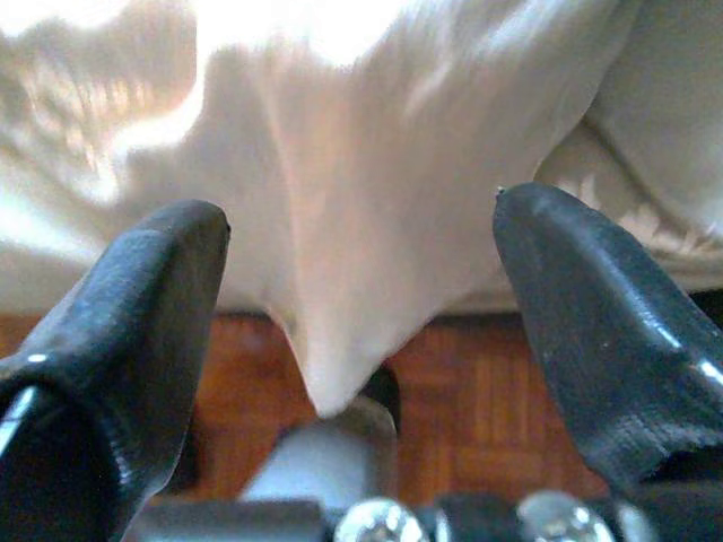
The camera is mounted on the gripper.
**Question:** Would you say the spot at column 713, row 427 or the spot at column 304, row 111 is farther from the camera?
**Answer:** Probably the spot at column 304, row 111.

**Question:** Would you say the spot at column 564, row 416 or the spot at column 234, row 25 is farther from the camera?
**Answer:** Probably the spot at column 234, row 25.

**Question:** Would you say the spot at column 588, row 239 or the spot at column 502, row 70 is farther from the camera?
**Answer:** Probably the spot at column 502, row 70.

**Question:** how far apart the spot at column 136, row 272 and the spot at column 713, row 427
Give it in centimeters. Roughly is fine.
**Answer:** 7 centimeters

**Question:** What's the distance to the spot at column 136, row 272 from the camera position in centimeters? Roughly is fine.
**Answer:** I'd say 6 centimeters.

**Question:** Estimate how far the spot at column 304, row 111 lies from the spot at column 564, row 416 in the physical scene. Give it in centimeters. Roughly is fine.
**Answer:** About 10 centimeters.

